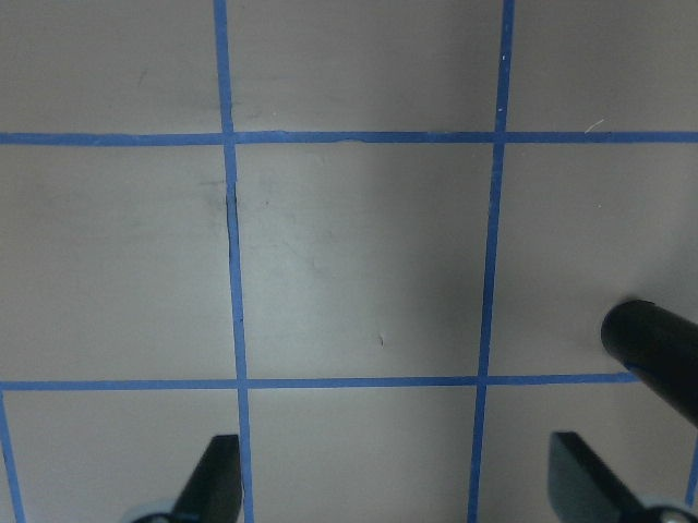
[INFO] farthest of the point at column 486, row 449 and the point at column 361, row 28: the point at column 486, row 449
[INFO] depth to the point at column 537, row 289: 19.2 inches
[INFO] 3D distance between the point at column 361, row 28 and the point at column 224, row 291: 10.4 inches
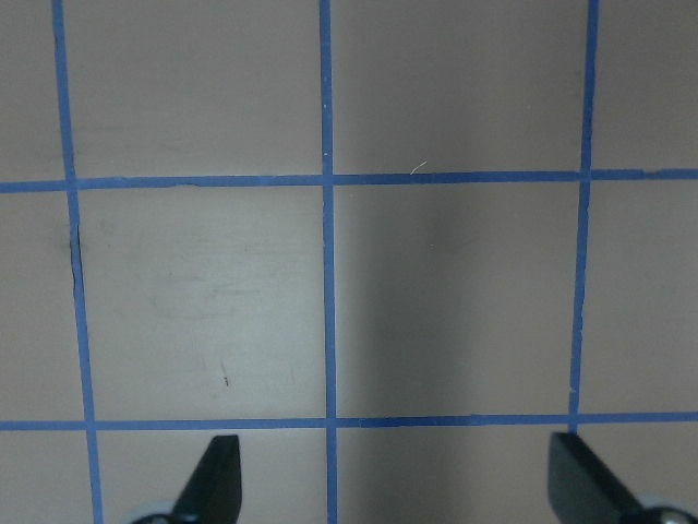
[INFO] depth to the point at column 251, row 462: 19.9 inches
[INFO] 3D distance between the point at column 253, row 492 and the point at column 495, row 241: 13.7 inches
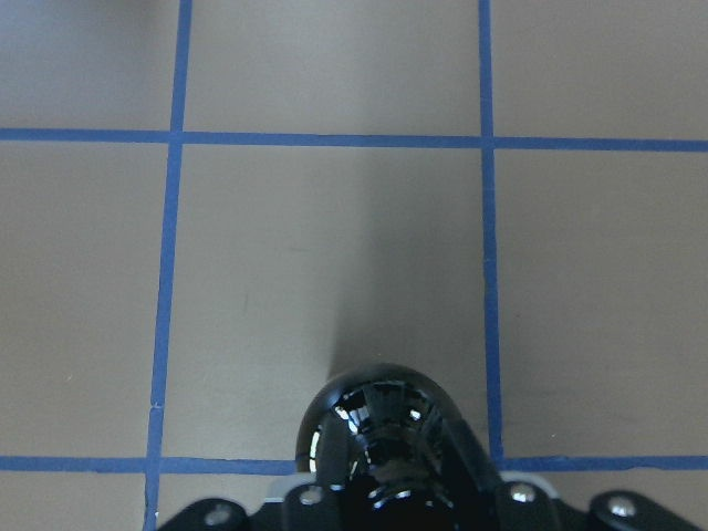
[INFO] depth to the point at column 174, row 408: 14.3 inches
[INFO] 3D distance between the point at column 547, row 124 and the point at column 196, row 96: 10.8 inches
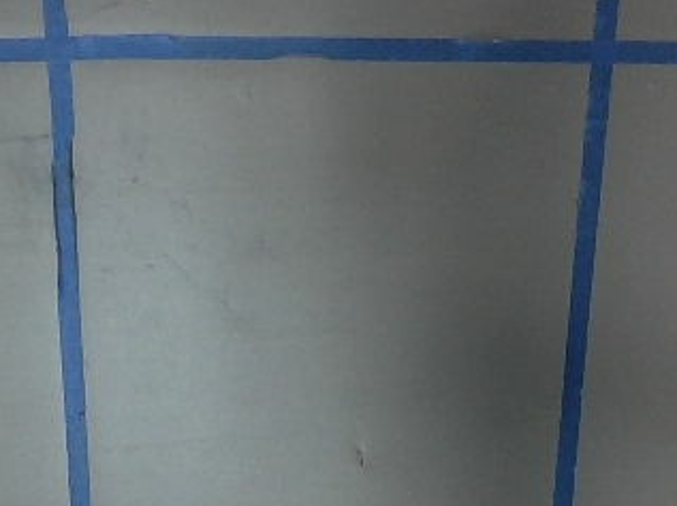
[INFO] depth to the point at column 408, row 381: 18.7 inches
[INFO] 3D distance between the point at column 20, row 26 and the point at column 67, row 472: 8.3 inches
